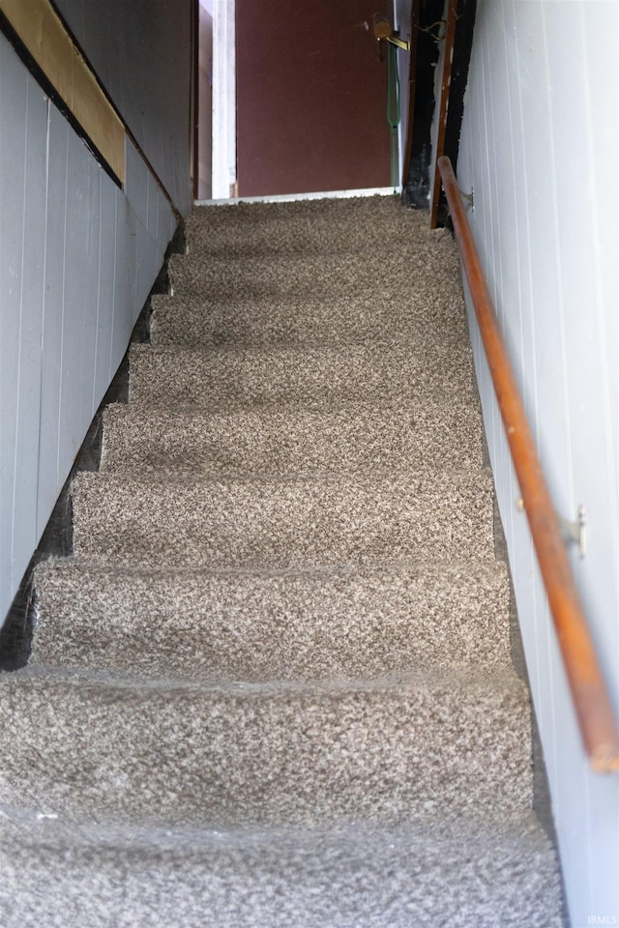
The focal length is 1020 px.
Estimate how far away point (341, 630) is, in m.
1.78
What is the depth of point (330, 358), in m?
2.40
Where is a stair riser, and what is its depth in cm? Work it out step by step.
Pixel: (270, 621)
Edge pixels: (38, 624), (502, 621)
Apparent size = sqrt((502 - 38)^2 + (624 - 621)^2) = 464 px
Real size ≈ 82.0 cm
Distance = focal length * real size / apparent size = 1020 * 82.0 / 464 = 180.3 cm
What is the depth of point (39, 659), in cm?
184.5
